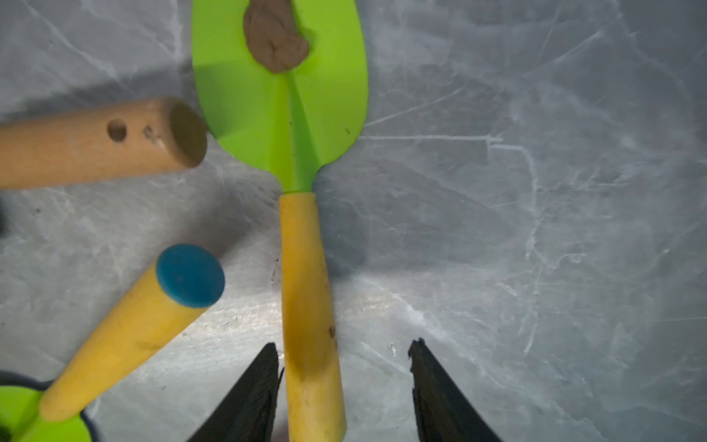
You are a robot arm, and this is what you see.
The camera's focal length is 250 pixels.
- The green hand trowel seen at (278, 115) is the target. How far do I shift sideways and vertically to align? No need to be exact. Reply in plain English.
- The gripper is lined up with the green hand trowel seen at (278, 115) once it moves 1 inch left and 3 inches up.
- In this picture, how far from the camera is the green hand trowel seen at (278, 115)? No need to be exact. Reply in plain English.
- From the lens, the green hand trowel seen at (278, 115) is about 4 inches away.
